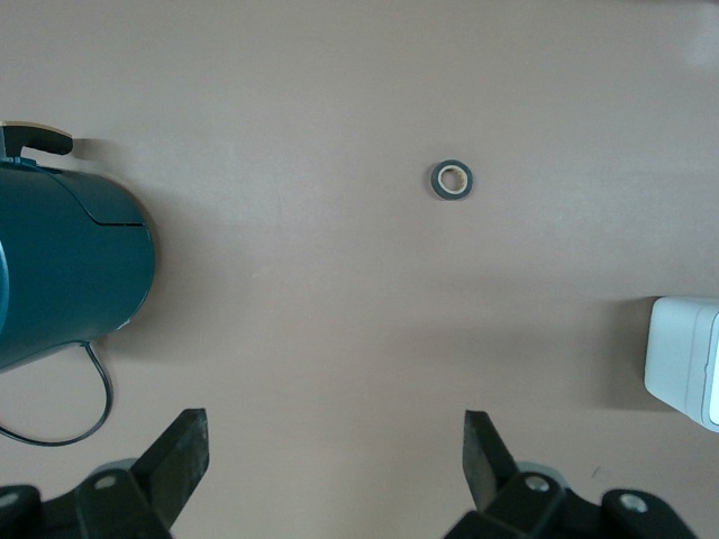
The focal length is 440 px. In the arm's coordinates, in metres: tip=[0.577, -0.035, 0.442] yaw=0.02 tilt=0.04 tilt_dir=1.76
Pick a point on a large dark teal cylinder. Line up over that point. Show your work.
Large dark teal cylinder: at (62, 270)
Where the gripper would land: (358, 303)
Error right in the picture ≈ -0.282 m
Error up in the picture ≈ 0.061 m
Picture right, in the arm's axes = (cos(yaw), sin(yaw)) = (cos(0.02), sin(0.02)) = (1.000, 0.020)
Picture up, in the arm's axes = (-sin(yaw), cos(yaw)) = (-0.020, 1.000)
Move = error right × picture right + error up × picture up = -0.282 × (1.000, 0.020) + 0.061 × (-0.020, 1.000) = (-0.283, 0.055) m
Goal = tip + move = (0.577, -0.035) + (-0.283, 0.055) = (0.294, 0.020) m
Length of the move = √((-0.283)² + 0.055²) = 0.288 m
Lined up already (within 0.02 m)? 0.288 ≥ 0.02, so no
